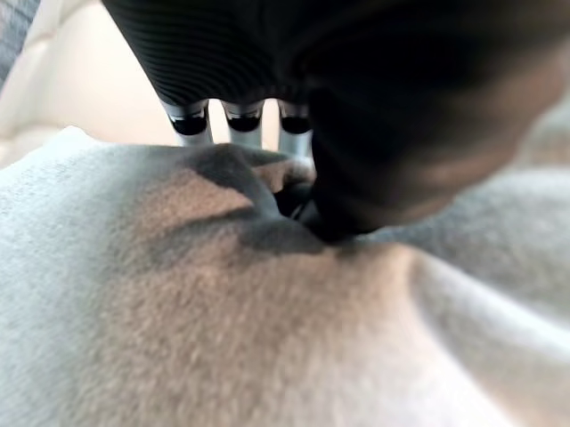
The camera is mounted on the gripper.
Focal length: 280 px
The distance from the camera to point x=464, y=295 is 81 millimeters.
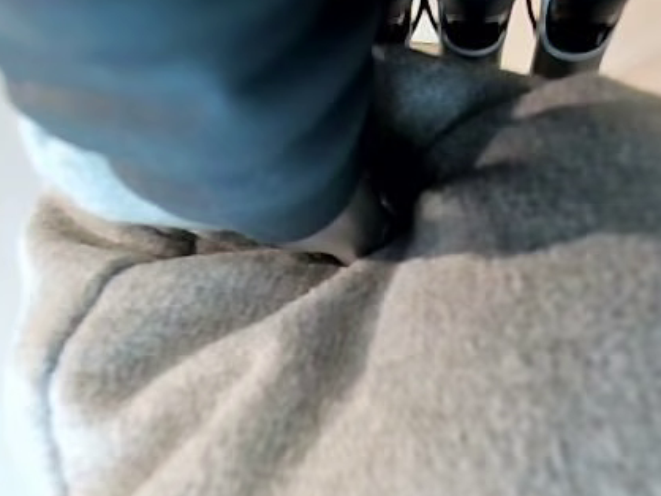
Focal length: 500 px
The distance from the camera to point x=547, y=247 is 77 millimeters.
